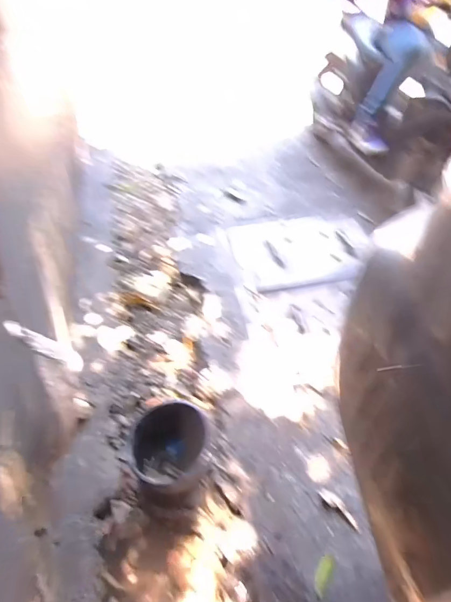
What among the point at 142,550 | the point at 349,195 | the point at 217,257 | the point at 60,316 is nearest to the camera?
the point at 142,550

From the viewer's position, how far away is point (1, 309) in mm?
913

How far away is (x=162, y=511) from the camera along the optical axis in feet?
4.10

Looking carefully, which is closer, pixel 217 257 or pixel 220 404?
pixel 220 404

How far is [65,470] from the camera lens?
1.26 m

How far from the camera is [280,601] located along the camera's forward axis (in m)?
1.08

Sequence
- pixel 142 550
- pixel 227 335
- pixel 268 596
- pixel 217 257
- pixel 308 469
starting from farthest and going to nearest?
1. pixel 217 257
2. pixel 227 335
3. pixel 308 469
4. pixel 142 550
5. pixel 268 596

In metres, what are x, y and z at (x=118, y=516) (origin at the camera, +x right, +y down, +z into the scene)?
(-0.337, 0.678, 1.241)

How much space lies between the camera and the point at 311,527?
1196 millimetres

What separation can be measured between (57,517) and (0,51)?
141.1cm

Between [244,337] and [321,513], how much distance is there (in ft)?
2.38

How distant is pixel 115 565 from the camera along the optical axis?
3.887 ft

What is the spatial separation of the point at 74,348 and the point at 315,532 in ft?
3.51

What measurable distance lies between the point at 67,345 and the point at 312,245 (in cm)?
128.3

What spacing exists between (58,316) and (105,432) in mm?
454

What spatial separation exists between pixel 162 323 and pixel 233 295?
356mm

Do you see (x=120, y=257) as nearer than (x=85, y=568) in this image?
No

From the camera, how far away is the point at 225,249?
2.08 m

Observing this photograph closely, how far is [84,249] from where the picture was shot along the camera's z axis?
6.479 ft

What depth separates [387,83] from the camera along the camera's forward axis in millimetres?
2118

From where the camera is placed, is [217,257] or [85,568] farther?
[217,257]

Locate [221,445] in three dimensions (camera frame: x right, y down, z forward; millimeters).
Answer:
(-14, 505, 1375)

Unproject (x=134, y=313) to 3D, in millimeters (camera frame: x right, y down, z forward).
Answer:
(-417, 56, 1810)
